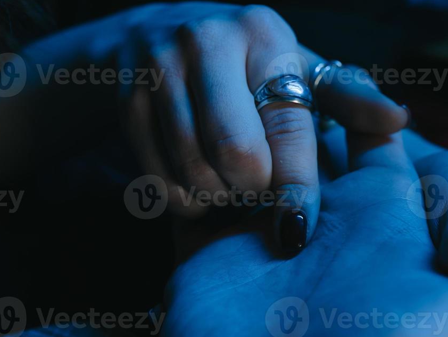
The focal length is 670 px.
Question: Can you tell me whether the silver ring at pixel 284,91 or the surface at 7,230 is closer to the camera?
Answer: silver ring at pixel 284,91

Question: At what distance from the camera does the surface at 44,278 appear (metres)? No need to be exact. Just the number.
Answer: 0.30

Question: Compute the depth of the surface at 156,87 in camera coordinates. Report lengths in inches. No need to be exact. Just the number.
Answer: 10

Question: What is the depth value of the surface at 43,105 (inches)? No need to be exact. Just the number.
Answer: 13

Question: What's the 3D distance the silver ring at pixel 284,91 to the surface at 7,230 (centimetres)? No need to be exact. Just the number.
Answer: 16

